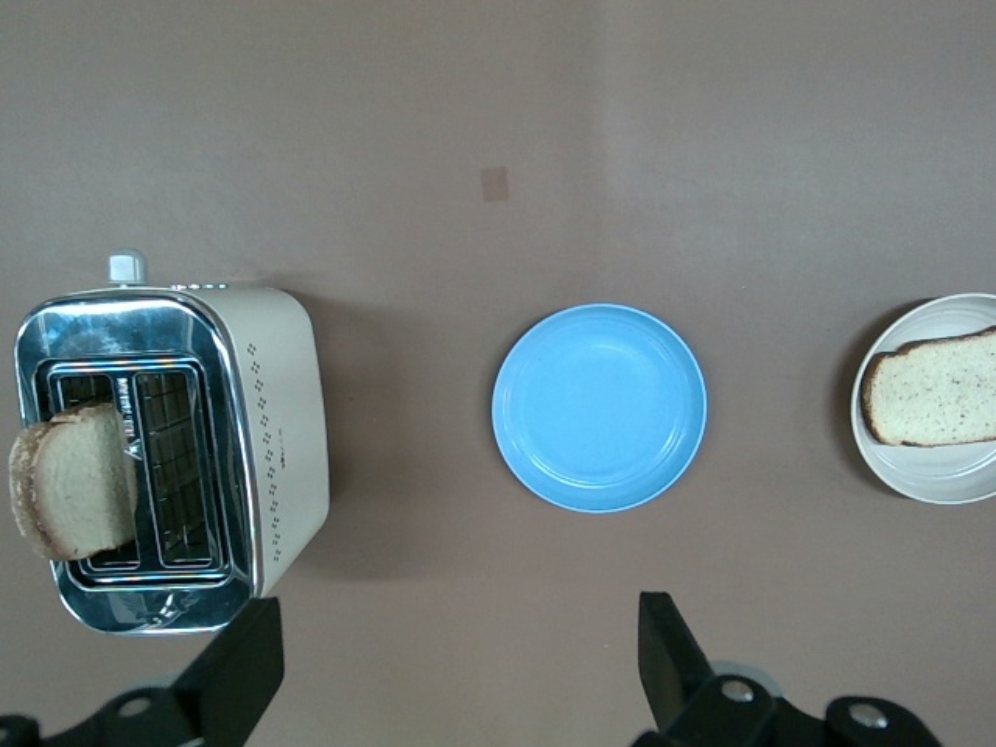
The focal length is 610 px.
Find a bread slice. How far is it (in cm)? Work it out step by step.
Pixel: (928, 392)
Edge pixels: (926, 339), (935, 446)
Size in pixels = √((935 − 926)² + (446 − 339)²) = 107 px
Actual size ≈ 10.1 cm
Distance = focal length × actual size / size in pixels = 610 × 10.1 / 107 = 57.6 cm
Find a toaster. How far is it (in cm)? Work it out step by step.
Pixel: (206, 366)
Edge pixels: (155, 287), (202, 631)
Size in pixels = √((202 − 155)² + (631 − 287)²) = 347 px
Actual size ≈ 24.6 cm
Distance = focal length × actual size / size in pixels = 610 × 24.6 / 347 = 43.2 cm
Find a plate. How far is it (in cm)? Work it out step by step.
Pixel: (599, 388)
Edge pixels: (492, 407), (705, 407)
Size in pixels = 705 − 492 = 213 px
Actual size ≈ 19.8 cm
Distance = focal length × actual size / size in pixels = 610 × 19.8 / 213 = 56.7 cm
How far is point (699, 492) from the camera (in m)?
0.592
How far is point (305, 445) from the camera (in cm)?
51.4
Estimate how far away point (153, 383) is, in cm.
41.8
